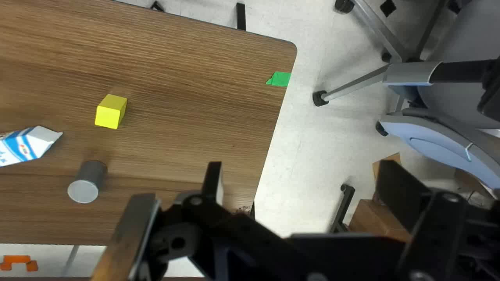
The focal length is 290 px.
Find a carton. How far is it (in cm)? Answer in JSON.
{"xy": [25, 146], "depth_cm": 40.8}
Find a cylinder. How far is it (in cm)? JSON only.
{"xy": [86, 182], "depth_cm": 42.9}
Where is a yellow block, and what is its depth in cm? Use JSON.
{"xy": [111, 112], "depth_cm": 38.6}
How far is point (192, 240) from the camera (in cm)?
11.4
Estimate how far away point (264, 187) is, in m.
1.431
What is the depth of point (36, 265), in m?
1.378
